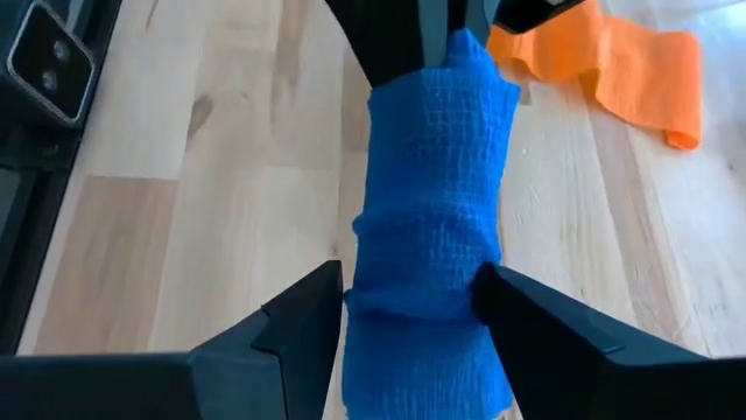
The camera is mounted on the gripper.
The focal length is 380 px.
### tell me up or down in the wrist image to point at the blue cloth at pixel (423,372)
Direction: down.

